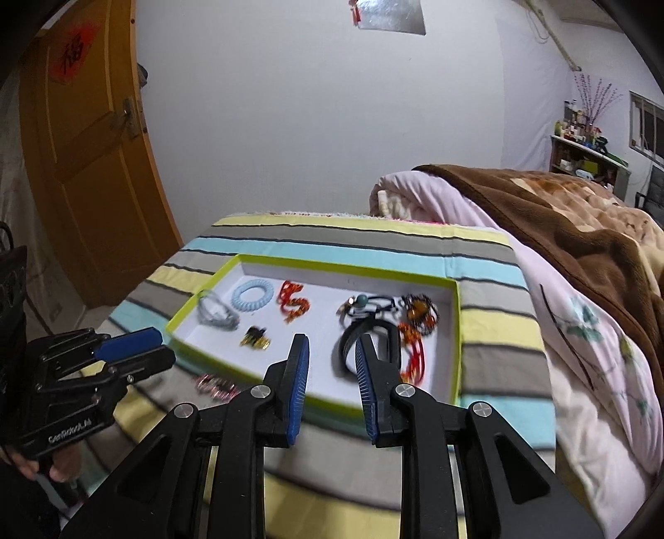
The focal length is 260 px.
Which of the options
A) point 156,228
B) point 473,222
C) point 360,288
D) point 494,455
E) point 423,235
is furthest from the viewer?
point 156,228

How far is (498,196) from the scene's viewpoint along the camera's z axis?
1.647ft

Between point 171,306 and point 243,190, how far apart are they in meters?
1.111

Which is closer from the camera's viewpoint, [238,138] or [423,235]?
[423,235]

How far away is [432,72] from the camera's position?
0.986 metres

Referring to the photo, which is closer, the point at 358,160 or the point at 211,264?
the point at 211,264

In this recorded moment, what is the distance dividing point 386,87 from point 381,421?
1445 millimetres

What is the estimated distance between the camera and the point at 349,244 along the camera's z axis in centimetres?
38.5

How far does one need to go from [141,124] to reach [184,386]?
1.024 m

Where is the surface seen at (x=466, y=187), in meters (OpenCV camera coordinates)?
(0.340, -0.228, 0.544)

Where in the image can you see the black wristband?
(384, 338)

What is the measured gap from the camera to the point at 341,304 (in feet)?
0.924

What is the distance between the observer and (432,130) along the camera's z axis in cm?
120.7

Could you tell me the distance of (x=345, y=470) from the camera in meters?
0.145

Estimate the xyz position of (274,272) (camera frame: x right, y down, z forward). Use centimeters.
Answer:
(-7.2, -0.8, 32.6)

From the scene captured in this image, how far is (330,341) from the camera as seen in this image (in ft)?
0.794

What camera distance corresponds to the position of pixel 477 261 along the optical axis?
0.312 meters

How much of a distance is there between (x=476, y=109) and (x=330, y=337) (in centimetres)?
169.4
